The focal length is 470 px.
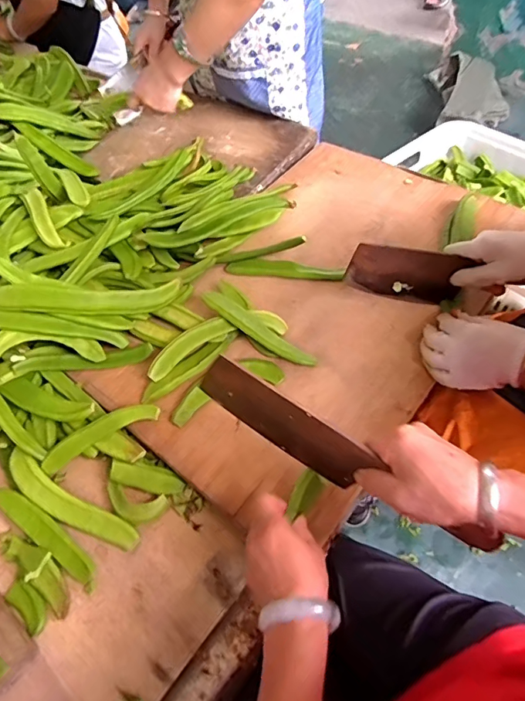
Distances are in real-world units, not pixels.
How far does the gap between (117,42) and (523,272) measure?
151.7cm

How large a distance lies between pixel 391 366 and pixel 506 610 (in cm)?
29.4

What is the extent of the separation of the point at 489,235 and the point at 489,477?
35.4 centimetres

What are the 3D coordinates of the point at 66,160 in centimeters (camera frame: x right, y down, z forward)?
(-39.2, -38.1, 91.1)

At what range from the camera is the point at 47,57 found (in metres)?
1.161

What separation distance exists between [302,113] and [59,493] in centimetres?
83.9

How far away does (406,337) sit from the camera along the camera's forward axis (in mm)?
635

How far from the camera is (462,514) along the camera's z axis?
34.3 centimetres

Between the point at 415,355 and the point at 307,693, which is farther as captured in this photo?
the point at 415,355

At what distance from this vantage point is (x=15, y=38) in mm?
1385

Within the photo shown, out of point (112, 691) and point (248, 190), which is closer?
point (112, 691)

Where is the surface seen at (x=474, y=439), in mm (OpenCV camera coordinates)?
(276, 115, 614)

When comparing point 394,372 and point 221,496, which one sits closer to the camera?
point 221,496

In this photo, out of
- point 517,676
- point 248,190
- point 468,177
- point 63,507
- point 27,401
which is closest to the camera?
point 517,676

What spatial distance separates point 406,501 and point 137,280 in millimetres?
489

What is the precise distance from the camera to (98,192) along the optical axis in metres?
0.858

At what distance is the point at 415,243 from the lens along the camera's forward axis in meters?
0.751

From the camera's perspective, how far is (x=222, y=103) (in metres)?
1.022

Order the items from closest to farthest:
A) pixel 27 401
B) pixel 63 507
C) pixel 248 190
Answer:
pixel 63 507 → pixel 27 401 → pixel 248 190

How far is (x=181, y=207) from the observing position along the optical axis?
737 millimetres

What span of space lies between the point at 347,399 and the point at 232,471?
6.68 inches

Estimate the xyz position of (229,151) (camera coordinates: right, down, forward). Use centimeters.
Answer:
(-6.6, -40.4, 92.2)

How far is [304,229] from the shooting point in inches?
30.00
